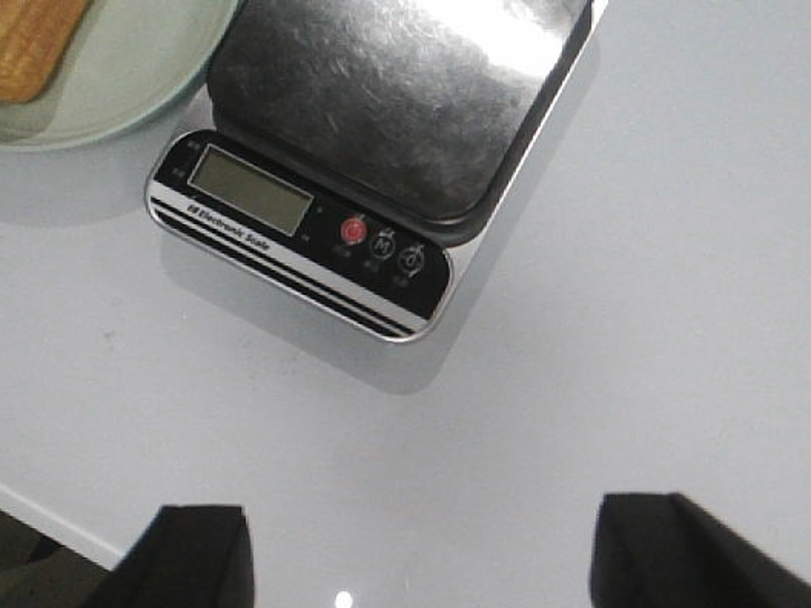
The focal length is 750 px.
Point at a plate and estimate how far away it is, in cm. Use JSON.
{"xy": [137, 52], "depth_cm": 37.0}
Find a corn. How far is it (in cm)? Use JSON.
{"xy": [3, 46], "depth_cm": 33.4}
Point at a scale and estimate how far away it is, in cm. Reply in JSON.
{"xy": [344, 165], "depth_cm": 32.7}
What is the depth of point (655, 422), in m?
0.34
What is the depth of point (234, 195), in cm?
34.1
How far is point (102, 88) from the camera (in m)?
0.37
